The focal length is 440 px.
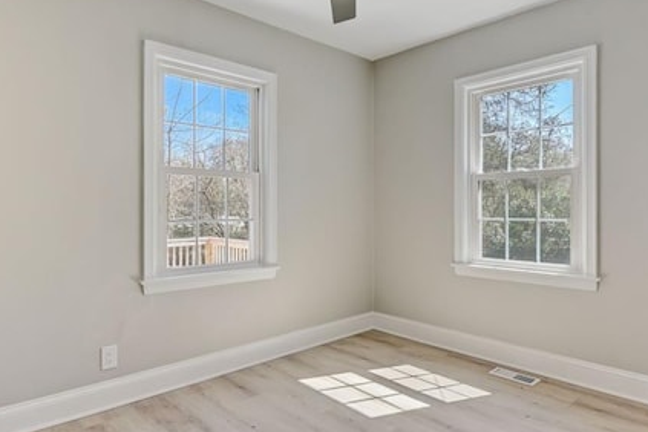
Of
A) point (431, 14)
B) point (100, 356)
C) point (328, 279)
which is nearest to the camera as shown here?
point (100, 356)

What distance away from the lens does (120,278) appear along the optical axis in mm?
2702

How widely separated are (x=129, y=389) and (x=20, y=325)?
733mm

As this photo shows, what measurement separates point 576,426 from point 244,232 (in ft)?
8.02

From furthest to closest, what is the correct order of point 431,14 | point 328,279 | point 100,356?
point 328,279, point 431,14, point 100,356

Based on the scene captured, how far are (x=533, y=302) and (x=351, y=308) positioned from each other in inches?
63.1

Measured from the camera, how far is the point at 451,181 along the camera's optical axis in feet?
12.1

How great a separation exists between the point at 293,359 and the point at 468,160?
2116mm

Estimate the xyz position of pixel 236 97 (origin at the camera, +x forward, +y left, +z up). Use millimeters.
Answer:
(3347, 662, 904)

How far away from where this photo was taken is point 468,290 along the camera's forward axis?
358 centimetres

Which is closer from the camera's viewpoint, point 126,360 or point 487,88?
point 126,360

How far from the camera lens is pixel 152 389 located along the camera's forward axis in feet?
9.22

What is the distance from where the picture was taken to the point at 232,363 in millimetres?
3217

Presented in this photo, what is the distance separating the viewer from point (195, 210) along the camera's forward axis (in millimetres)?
3105

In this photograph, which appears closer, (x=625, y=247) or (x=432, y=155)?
(x=625, y=247)

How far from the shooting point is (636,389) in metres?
2.70

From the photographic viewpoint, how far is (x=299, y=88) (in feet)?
12.1

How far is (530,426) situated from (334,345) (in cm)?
174

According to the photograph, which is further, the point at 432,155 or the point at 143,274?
the point at 432,155

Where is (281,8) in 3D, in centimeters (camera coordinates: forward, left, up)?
(316, 31, 150)

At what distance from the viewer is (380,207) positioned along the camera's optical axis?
169 inches

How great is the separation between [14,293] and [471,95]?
339 centimetres

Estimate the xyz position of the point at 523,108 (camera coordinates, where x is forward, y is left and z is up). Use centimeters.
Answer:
(333, -151, 82)
